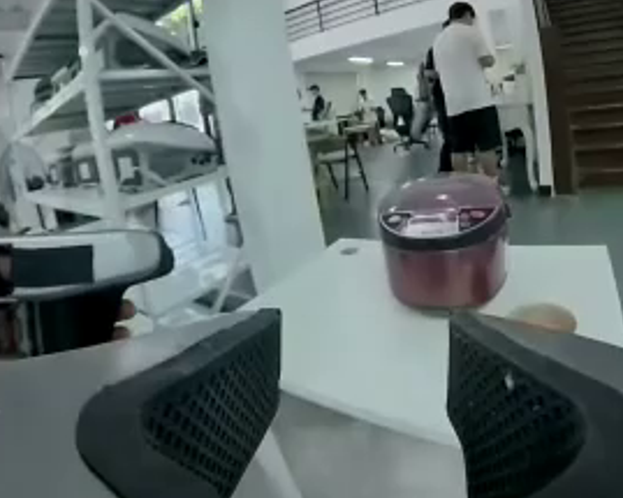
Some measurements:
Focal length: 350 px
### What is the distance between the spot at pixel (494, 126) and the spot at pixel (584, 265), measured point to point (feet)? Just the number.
6.7

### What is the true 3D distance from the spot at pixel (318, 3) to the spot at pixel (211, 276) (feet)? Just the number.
24.6

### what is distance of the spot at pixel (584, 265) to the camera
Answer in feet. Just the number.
2.2

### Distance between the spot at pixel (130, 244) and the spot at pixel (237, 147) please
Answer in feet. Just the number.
3.7

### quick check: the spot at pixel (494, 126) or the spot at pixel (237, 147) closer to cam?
spot at pixel (237, 147)

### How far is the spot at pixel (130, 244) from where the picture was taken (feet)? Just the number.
0.6

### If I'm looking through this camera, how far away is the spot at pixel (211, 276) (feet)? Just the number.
4.8

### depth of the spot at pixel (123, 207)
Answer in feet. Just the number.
3.5

